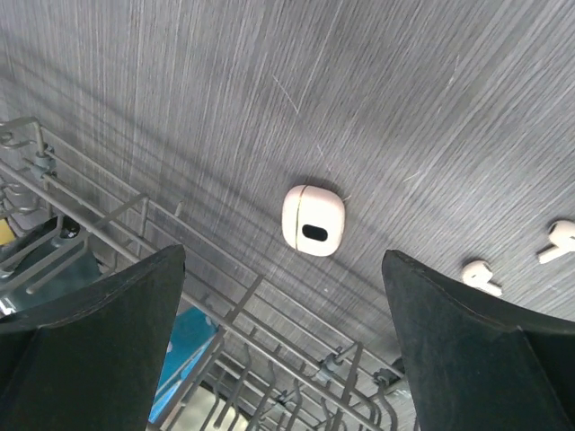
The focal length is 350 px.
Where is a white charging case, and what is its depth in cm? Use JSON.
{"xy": [314, 211], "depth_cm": 23.6}
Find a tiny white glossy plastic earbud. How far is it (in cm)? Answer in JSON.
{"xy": [548, 255], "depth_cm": 20.7}
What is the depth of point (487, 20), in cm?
16.5
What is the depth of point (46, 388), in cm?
6.5
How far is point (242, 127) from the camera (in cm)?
25.1
